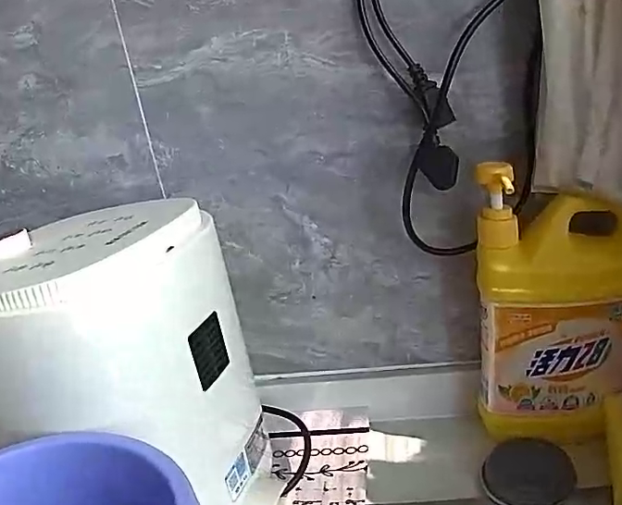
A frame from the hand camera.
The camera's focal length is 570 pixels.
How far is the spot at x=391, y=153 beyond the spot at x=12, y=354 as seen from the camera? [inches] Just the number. 7.1
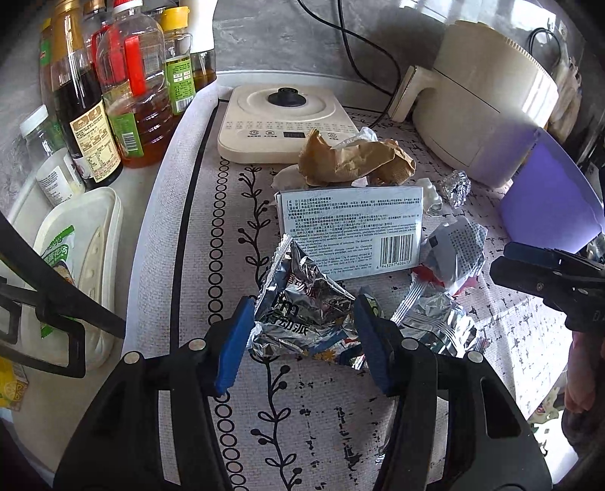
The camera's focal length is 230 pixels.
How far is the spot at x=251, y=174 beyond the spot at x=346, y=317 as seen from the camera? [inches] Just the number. 3.8
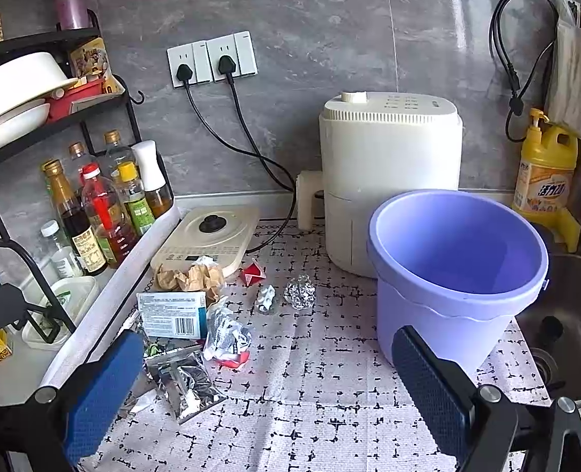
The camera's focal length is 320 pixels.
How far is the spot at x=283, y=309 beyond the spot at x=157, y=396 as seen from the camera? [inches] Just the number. 4.6
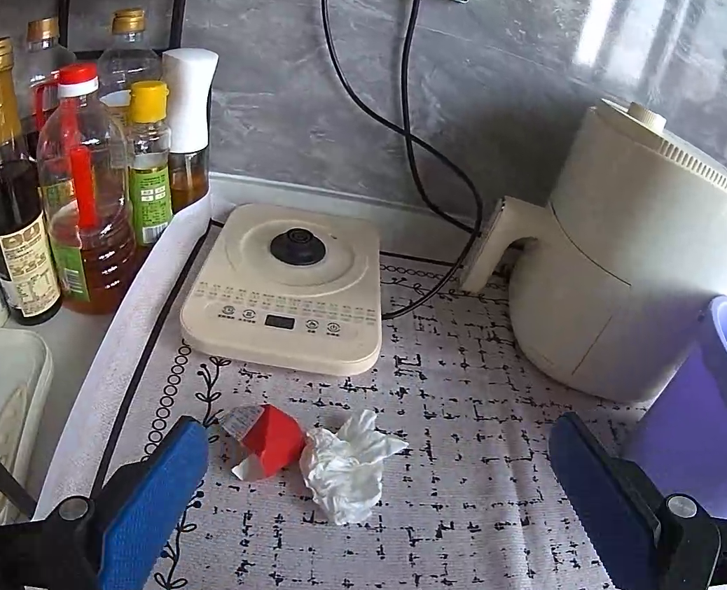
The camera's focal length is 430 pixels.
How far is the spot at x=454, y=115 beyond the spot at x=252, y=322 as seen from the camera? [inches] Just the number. 3.8
